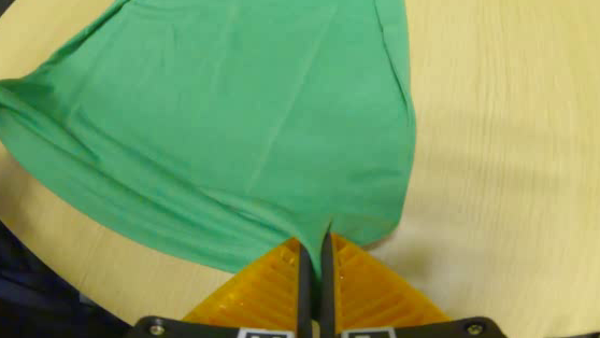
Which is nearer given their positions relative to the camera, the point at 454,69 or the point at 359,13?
the point at 454,69

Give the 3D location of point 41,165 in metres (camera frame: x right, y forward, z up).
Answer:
(-0.229, 0.246, -0.013)

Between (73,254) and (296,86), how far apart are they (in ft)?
0.811

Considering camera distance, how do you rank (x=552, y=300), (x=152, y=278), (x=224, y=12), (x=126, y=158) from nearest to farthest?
(x=552, y=300) → (x=152, y=278) → (x=126, y=158) → (x=224, y=12)

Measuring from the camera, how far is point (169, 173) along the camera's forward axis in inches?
9.53

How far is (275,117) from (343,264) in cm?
14.7

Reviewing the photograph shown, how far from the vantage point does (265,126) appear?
0.244m

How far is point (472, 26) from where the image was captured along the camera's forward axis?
0.240 metres

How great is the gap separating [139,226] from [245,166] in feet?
0.307

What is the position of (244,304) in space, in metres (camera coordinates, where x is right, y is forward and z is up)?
(-0.017, 0.102, -0.050)

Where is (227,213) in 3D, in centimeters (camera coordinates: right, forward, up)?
(-4.6, 21.9, -3.4)

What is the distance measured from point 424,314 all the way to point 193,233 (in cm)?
16.7

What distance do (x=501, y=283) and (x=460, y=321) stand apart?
0.430ft

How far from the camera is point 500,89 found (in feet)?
0.714

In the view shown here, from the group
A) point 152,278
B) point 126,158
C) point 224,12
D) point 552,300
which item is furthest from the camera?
point 224,12

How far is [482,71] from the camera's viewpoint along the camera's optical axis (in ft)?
0.739

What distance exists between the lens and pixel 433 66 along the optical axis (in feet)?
0.772

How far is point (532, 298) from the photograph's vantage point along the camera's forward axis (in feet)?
0.548

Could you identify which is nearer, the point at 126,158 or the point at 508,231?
the point at 508,231

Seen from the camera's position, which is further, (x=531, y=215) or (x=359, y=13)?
(x=359, y=13)

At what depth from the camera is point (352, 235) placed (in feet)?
0.671

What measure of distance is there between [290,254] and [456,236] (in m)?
0.113

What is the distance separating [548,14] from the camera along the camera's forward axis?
228 millimetres
